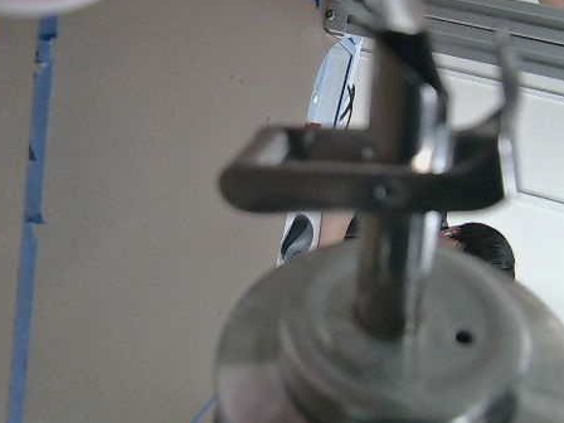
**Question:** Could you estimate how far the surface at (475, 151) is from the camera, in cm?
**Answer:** 13.6cm

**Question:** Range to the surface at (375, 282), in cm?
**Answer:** 15.4cm

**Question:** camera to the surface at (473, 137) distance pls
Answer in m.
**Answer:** 0.139m

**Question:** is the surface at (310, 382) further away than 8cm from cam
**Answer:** yes

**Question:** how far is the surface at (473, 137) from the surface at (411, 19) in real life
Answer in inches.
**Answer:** 1.3in

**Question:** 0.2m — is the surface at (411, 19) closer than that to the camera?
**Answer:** yes

